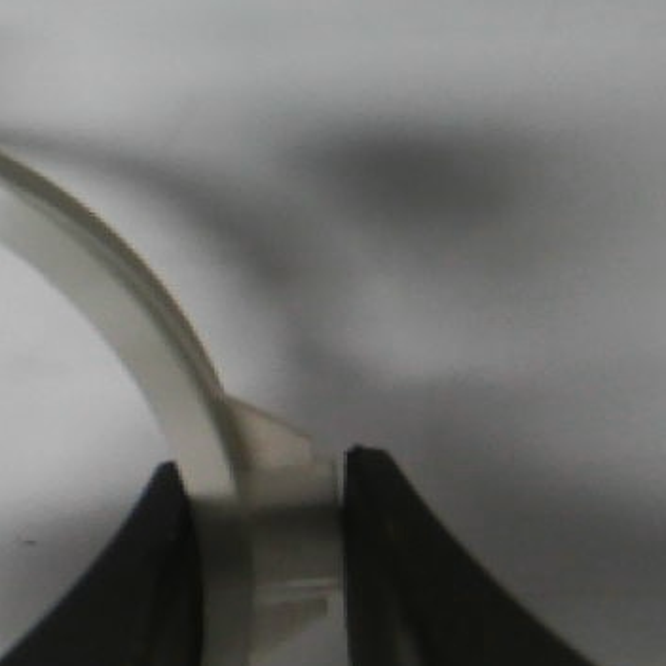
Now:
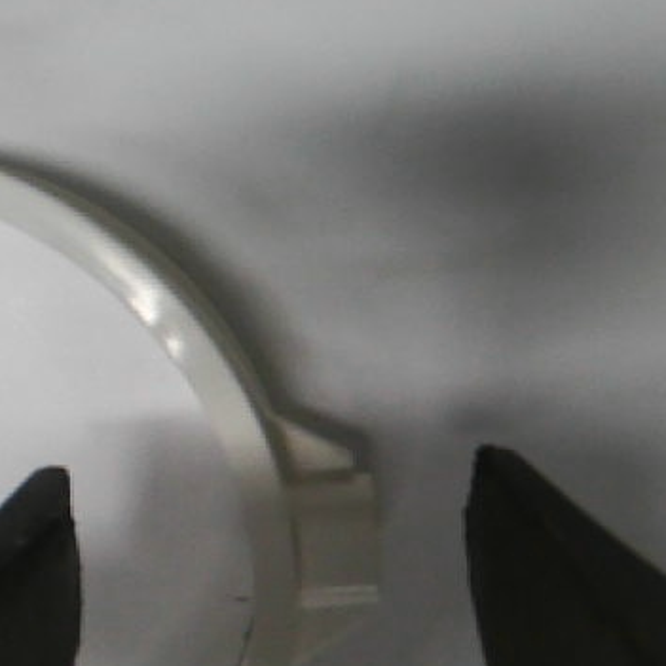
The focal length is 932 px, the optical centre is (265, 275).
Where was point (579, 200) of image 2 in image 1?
[327, 205]
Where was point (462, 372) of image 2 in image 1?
[225, 346]
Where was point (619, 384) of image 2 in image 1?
[354, 360]
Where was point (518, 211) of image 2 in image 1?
[277, 212]
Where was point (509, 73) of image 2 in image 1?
[273, 95]
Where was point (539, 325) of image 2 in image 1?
[291, 308]
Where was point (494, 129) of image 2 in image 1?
[259, 142]
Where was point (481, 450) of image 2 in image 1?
on the gripper
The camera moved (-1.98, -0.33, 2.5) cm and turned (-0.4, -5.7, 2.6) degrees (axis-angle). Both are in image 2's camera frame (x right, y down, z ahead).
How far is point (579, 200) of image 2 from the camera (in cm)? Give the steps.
Match in image 1: (327, 205)
Lens distortion: small
With the camera's turn undone = (327, 205) rotated by (0.4, 5.7, -2.6) degrees = (418, 193)
Disparity in x = 418 - 579 = -161 px
Pixels from centre = 418 - 265 = 153 px
Depth = (focal length * move right - pixels from centre * move ahead) / disparity = (932 * (-1.98) - 153 * 2.5) / (-161) = (-1845.36 - 382.5) / (-161) = -2227.86 / (-161) = 13.8 cm
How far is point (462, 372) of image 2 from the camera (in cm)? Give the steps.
Match in image 1: (225, 346)
Lens distortion: small
With the camera's turn undone = (225, 346) rotated by (0.4, 5.7, -2.6) degrees = (321, 339)
Disparity in x = 321 - 462 = -141 px
Pixels from centre = 321 - 265 = 56 px
Depth = (focal length * move right - pixels from centre * move ahead) / disparity = (932 * (-1.98) - 56 * 2.5) / (-141) = (-1845.36 - 140) / (-141) = -1985.36 / (-141) = 14.1 cm
